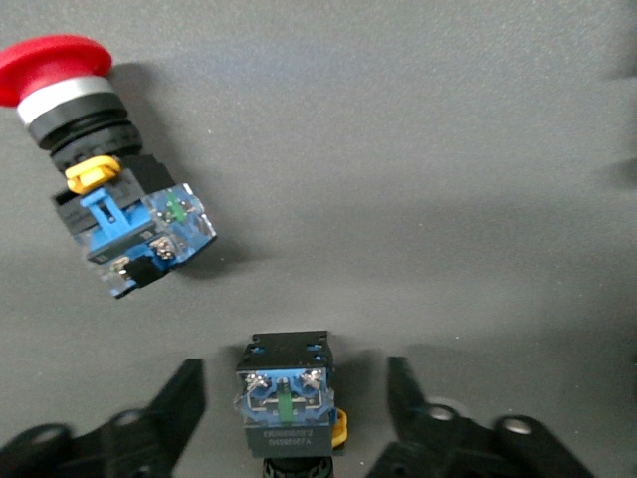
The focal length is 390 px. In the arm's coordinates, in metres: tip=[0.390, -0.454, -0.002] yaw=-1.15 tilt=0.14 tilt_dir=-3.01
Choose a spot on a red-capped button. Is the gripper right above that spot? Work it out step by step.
Red-capped button: pixel (110, 188)
Going straight down, the gripper lands at: (297, 389)
Offset right in the image ≈ -0.051 m
Offset up in the image ≈ 0.090 m
Image right, in the arm's axes = (cos(yaw), sin(yaw)) = (cos(-1.15), sin(-1.15)) = (0.408, -0.913)
Image up, in the arm's axes = (-sin(yaw), cos(yaw)) = (0.913, 0.408)
Move = offset right · image right + offset up · image up = -0.051 · (0.408, -0.913) + 0.090 · (0.913, 0.408) = (0.061, 0.083) m
New position = tip + move = (0.390, -0.454) + (0.061, 0.083) = (0.451, -0.371) m
Length of the move = √(0.061² + 0.083²) = 0.103 m
Lined up (within 0.02 m)? 0.103 ≥ 0.02, so no
